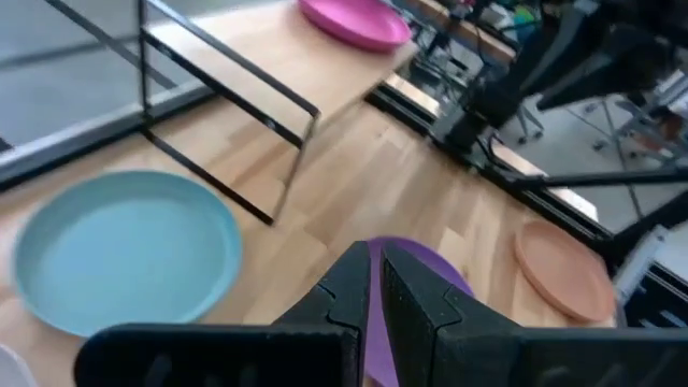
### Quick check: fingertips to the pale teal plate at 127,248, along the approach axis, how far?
20.5 centimeters

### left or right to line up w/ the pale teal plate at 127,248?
Left

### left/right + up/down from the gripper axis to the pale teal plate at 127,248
Left: 22.6 centimeters, then down: 10.9 centimeters

